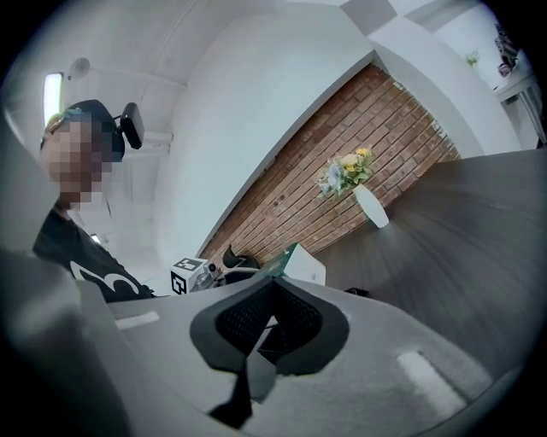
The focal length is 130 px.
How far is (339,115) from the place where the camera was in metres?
0.59

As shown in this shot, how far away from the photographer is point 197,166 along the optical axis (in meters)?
1.13

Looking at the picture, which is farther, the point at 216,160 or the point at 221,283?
the point at 216,160

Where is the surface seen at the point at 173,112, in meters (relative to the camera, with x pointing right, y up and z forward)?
(-1.401, 1.440, 1.241)

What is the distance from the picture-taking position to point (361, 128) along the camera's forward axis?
22.00 inches

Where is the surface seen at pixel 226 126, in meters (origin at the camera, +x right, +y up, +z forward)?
(-0.363, 0.682, 0.852)

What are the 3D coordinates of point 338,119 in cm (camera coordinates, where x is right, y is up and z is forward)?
(37.1, 55.2, 60.4)

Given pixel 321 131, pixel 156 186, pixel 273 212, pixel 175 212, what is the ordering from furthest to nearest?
pixel 156 186 > pixel 175 212 > pixel 273 212 > pixel 321 131

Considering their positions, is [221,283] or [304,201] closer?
[221,283]

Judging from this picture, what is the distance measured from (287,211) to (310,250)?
0.32 metres

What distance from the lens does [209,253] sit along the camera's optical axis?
1.60 metres

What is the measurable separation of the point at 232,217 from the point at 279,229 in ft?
1.60

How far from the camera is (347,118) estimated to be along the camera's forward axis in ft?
1.89

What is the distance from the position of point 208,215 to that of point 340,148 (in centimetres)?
121.2

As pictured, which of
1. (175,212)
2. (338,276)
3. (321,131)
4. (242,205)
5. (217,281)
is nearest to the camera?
(217,281)

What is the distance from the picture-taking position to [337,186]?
49.5 centimetres

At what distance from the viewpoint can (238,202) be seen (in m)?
1.12

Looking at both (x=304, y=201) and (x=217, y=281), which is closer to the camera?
(x=217, y=281)

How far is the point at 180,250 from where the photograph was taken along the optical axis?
185.1 centimetres

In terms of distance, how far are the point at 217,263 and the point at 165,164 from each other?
1.67 meters

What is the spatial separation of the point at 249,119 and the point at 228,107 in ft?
0.92

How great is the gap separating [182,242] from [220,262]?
2.495ft

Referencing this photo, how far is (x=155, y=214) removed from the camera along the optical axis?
2324mm
